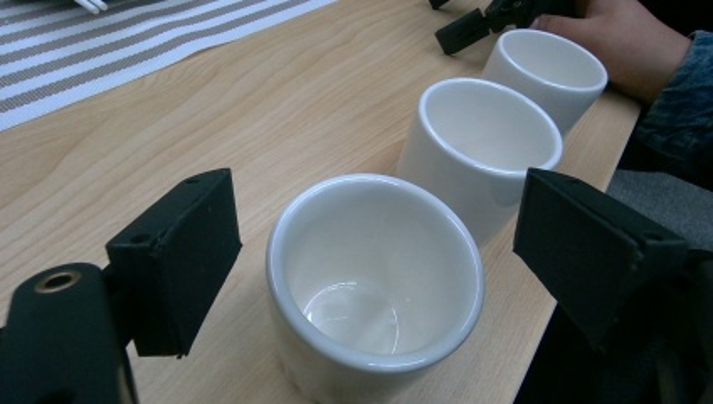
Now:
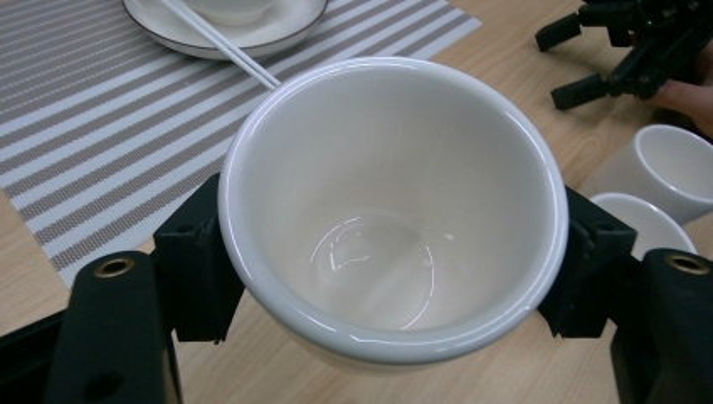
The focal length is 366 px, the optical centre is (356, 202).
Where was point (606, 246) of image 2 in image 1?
on the gripper
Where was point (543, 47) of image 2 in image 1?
[436, 6]
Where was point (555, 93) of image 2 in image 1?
[439, 33]
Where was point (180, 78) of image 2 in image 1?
[2, 16]
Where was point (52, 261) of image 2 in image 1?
out of view
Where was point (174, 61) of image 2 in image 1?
out of view
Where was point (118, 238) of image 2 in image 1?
out of view
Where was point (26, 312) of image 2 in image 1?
out of view
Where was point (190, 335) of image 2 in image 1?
on the gripper
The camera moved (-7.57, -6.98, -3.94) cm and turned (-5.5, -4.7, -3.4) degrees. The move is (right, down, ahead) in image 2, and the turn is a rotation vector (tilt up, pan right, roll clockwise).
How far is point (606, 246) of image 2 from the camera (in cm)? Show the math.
Match in image 1: it moves with the camera, so can't triangulate
Estimated depth ≈ 7.4 cm
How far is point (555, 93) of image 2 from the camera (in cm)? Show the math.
Match in image 1: (439, 33)
Lens distortion: small
With the camera's turn undone = (439, 33) rotated by (5.5, 4.7, 3.4) degrees = (488, -10)
Shift in y = -10 - 93 = -103 px
Pixels from centre = -10 - 202 = -212 px
Depth = (focal length × move down - pixels from centre × move ahead) / shift = (366 × (-6.98) - (-212) × (-3.94)) / (-103) = (-2554.68 - 835.28) / (-103) = -3389.96 / (-103) = 32.9 cm
